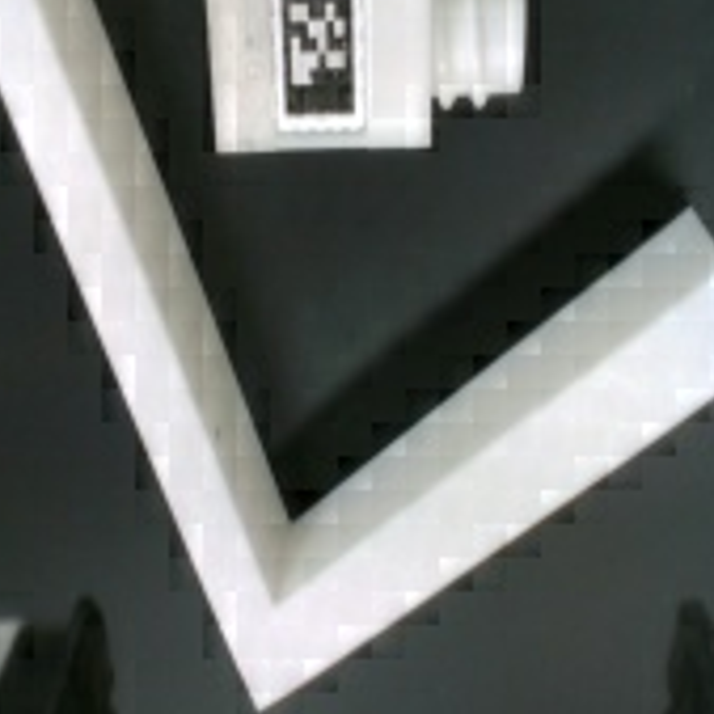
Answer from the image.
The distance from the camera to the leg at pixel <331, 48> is 187 millimeters.
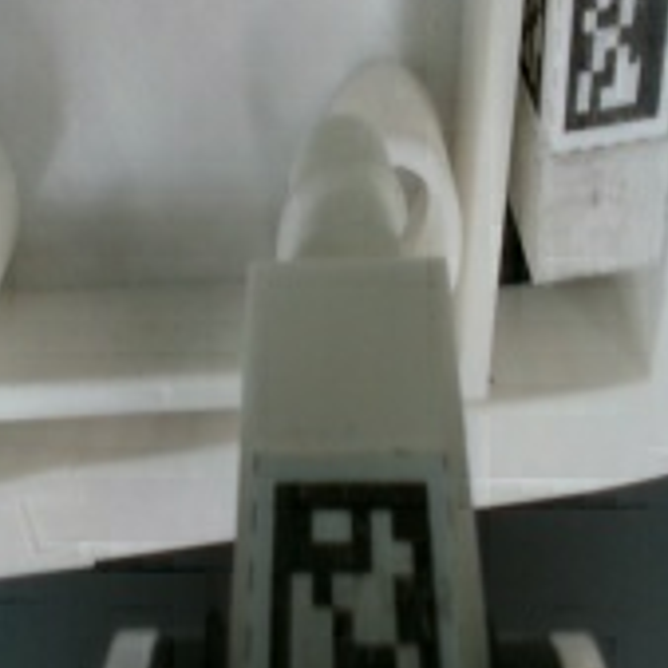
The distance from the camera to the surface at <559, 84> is 133 millimeters.
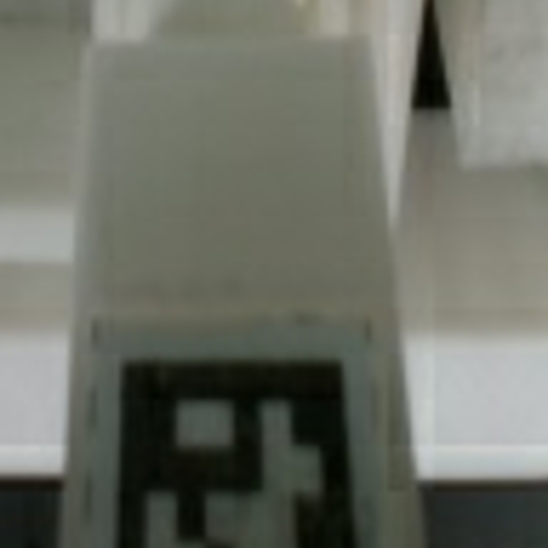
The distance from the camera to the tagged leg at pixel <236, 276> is 82 millimeters.
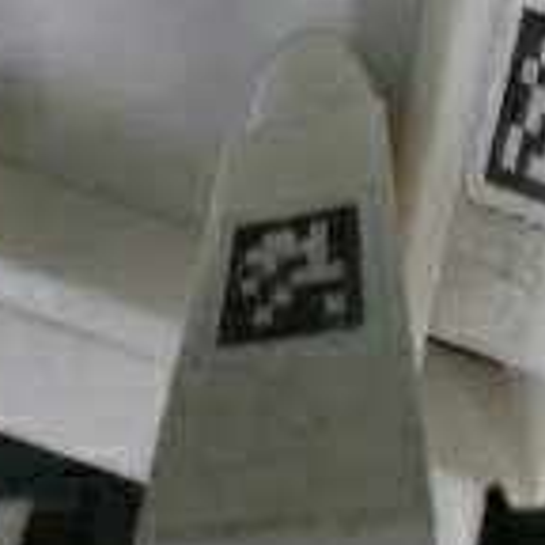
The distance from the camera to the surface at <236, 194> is 104 millimeters.
